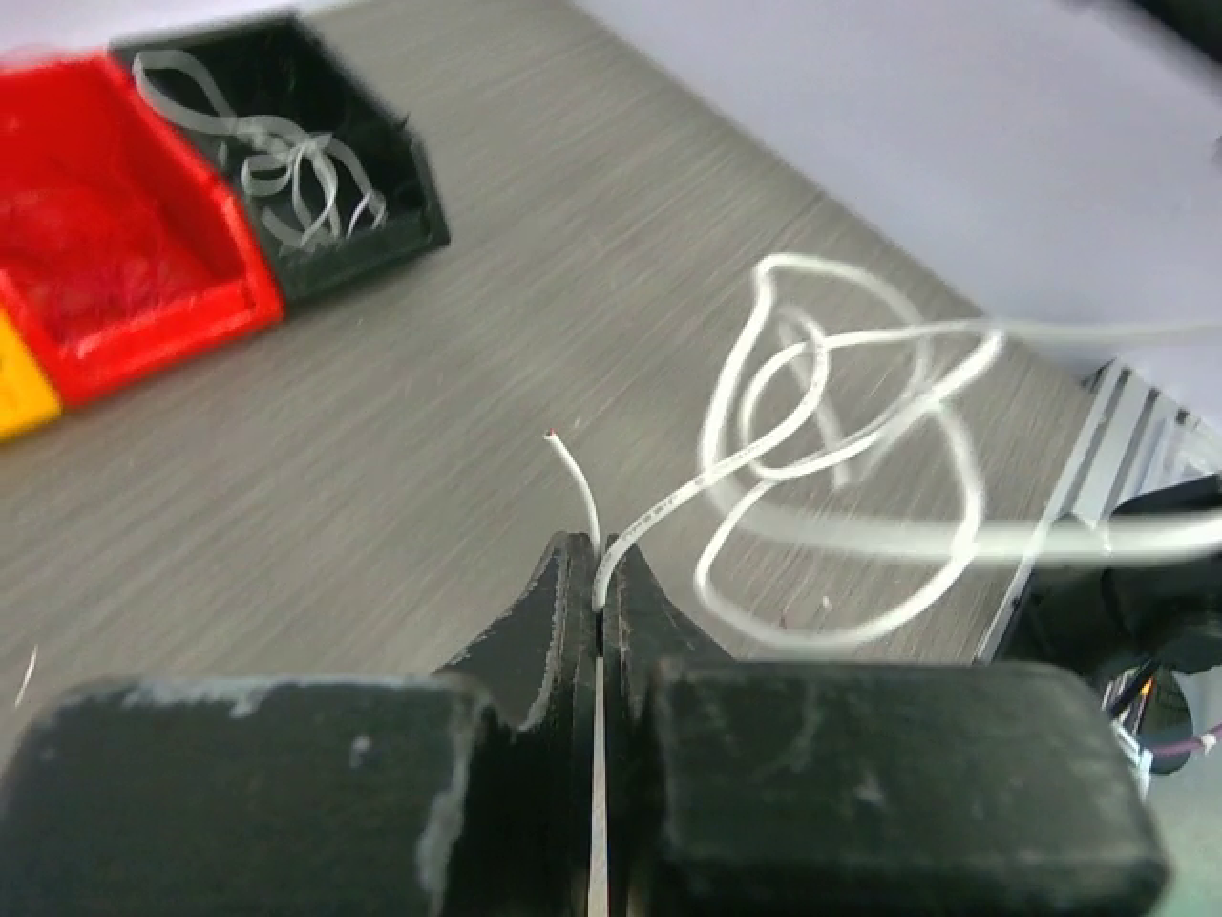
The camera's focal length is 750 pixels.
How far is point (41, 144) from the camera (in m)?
0.43
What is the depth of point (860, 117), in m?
0.67
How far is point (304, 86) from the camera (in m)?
0.52
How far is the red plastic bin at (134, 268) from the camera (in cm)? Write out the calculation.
True span ~ 18.5 cm
Edge pixels: (41, 64), (168, 364)
Span in the image = sqrt((168 - 41)**2 + (364 - 64)**2) = 326 px
Depth = focal length * true span / span in the image = 750 * 18.5 / 326 = 42.6 cm
